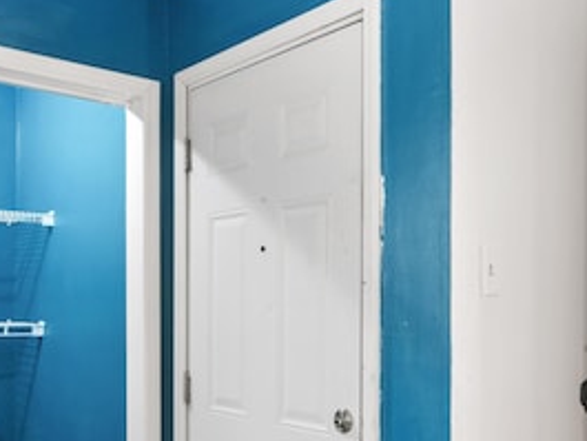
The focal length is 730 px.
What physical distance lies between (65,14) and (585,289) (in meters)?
1.84

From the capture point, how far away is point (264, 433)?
6.97 ft

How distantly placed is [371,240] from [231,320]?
61 centimetres

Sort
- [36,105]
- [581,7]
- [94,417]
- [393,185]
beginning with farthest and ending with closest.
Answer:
[36,105]
[94,417]
[581,7]
[393,185]

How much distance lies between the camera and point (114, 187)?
3.00 metres

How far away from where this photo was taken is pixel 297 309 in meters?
2.08

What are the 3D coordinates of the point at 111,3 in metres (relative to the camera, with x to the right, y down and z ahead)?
(-0.63, -0.73, 2.58)

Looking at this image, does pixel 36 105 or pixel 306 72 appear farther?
pixel 36 105

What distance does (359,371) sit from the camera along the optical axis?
1.90 meters

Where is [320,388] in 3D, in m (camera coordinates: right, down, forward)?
(0.07, 0.47, 1.99)

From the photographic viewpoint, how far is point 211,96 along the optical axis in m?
2.47

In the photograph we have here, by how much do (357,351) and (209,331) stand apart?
0.64m

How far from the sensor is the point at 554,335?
210 centimetres

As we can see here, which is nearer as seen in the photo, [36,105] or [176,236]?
[176,236]

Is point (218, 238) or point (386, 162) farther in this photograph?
point (218, 238)

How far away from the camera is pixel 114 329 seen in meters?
2.89

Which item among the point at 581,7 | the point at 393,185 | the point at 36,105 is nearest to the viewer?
the point at 393,185

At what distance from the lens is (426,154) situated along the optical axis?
1.85m

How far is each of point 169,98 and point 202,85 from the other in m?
0.20

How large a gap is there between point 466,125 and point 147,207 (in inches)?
45.9

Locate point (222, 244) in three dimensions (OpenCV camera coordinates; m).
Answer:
(-0.23, 0.08, 2.36)

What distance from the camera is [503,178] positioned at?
1967 millimetres

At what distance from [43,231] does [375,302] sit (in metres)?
2.09
